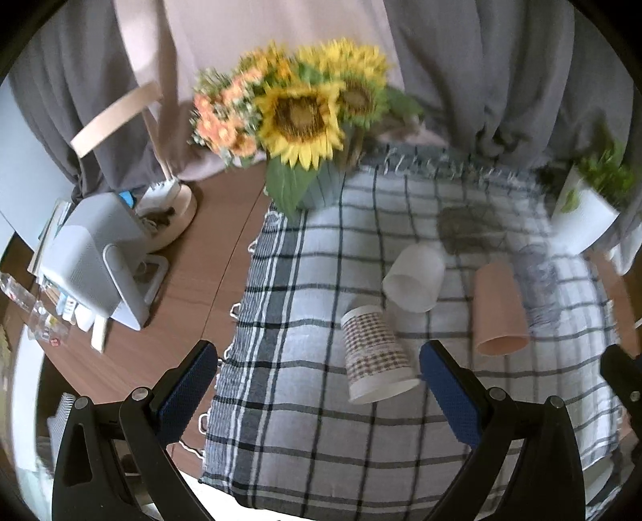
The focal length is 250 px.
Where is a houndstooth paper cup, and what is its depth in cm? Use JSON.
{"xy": [375, 355], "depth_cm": 21.6}
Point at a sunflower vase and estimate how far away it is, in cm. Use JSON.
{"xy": [305, 120], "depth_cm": 21.4}
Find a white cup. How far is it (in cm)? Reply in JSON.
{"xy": [415, 277], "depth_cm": 25.1}
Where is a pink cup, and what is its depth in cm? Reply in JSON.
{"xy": [500, 311], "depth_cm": 21.8}
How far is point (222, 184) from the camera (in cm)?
50.1
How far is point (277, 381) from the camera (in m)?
0.27
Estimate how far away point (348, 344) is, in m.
0.24
